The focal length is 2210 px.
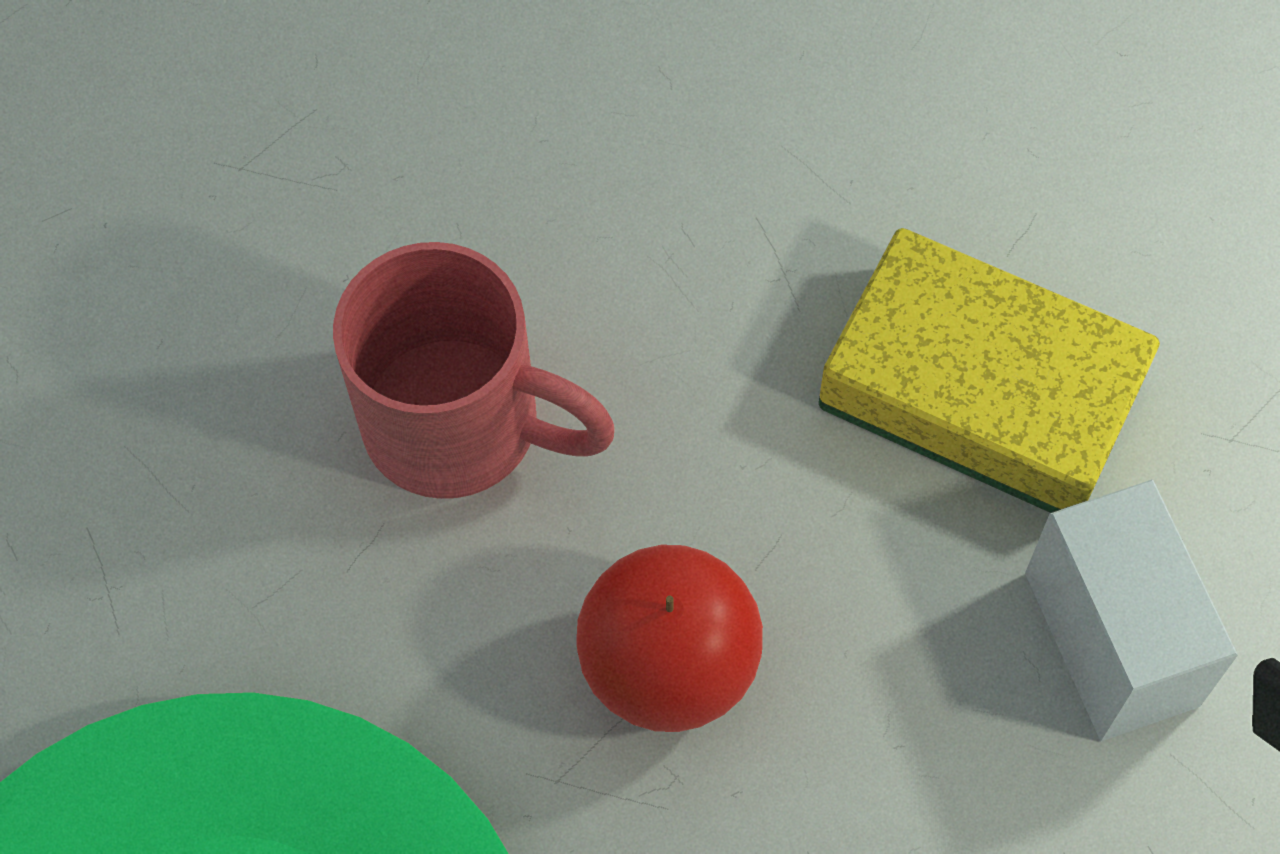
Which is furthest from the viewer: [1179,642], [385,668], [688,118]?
[688,118]

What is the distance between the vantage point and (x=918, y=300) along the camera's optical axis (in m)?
0.85

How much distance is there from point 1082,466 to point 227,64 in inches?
15.55

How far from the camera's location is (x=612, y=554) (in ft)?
2.76

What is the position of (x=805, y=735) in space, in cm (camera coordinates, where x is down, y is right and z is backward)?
(11.3, 6.1, -81.1)

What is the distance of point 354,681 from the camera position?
0.82m

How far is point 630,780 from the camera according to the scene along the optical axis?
2.642 ft

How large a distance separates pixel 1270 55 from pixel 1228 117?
0.04 meters

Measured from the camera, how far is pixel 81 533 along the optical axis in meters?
0.85

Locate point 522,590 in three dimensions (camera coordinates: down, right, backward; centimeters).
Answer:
(6.2, -4.4, -83.6)

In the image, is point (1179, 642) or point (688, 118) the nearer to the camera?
point (1179, 642)

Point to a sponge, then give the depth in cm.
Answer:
(986, 372), 83.4 cm

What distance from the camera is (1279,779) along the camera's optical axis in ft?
2.63

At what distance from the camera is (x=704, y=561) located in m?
0.78

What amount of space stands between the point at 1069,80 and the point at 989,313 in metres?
0.14

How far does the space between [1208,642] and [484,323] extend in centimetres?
29.4

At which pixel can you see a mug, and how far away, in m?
[445,353], 0.873 m

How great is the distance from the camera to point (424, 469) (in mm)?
827

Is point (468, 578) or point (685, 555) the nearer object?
point (685, 555)
